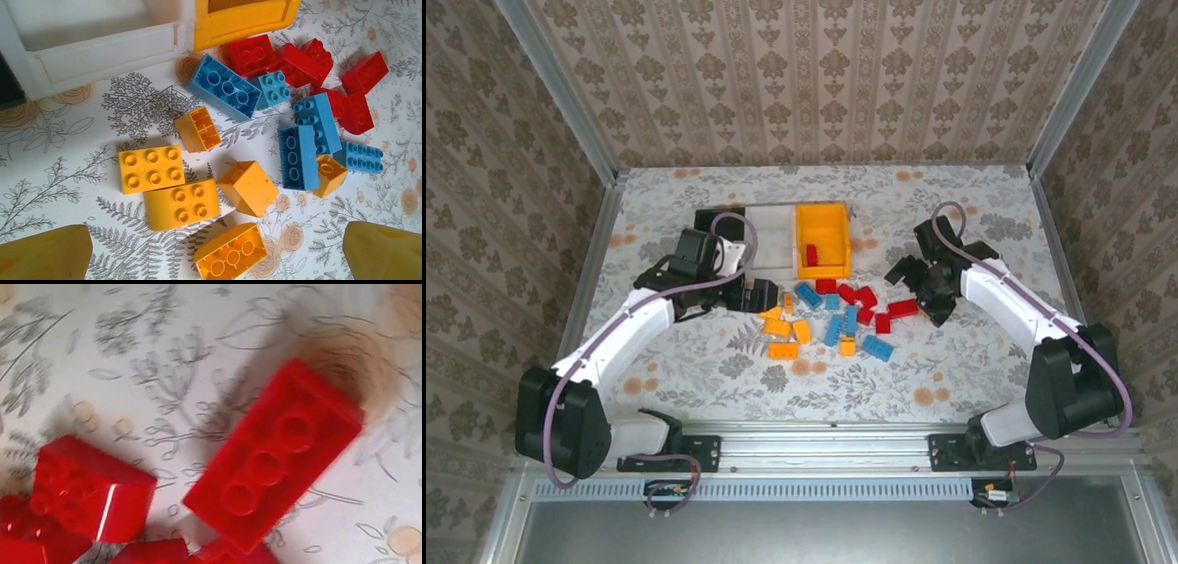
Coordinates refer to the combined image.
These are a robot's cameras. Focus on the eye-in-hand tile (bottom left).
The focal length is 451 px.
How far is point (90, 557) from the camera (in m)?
0.224
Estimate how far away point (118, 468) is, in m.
0.190
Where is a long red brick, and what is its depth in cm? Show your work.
Pixel: (273, 456)
Opposite edges: (237, 427), (310, 487)
Apparent span = √((310 − 237)² + (487 − 427)²) = 94 px
Physical span ≈ 3.1 cm
Depth = focal length × physical span ÷ apparent span = 451 × 3.1 ÷ 94 = 14.9 cm
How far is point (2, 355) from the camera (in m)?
0.197
